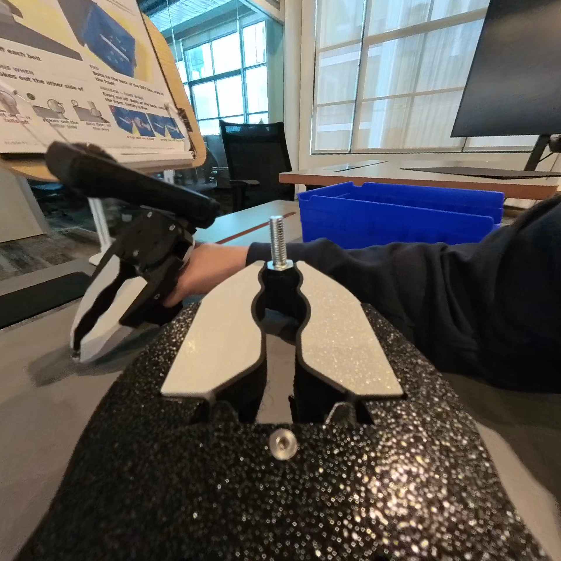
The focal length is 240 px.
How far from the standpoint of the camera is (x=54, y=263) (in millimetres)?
2069

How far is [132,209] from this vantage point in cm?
272.9

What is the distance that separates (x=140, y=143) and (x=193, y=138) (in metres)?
0.132

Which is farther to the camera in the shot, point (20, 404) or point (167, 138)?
point (167, 138)

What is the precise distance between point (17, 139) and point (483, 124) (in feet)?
9.746

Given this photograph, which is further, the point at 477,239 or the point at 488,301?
the point at 477,239

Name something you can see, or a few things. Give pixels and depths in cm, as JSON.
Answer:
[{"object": "blue bin", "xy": [400, 212], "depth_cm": 32.6}, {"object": "white stand", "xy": [100, 225], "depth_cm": 35.2}, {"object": "silver bolt", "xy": [277, 240], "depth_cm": 11.7}]

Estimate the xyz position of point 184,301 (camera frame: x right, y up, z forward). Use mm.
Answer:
(-122, -27, 301)

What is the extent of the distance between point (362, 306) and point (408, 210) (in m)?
0.285

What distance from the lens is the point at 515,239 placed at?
169 millimetres

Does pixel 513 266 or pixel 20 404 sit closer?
pixel 513 266

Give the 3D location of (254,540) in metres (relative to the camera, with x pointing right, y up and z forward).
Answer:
(-0.004, -0.042, 0.038)

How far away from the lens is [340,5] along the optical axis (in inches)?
125.19

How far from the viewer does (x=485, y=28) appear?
6.018 ft

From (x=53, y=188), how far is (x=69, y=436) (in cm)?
444.1

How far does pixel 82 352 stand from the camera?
20.1 centimetres

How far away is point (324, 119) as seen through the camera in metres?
3.885

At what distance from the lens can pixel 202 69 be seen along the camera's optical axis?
4502mm
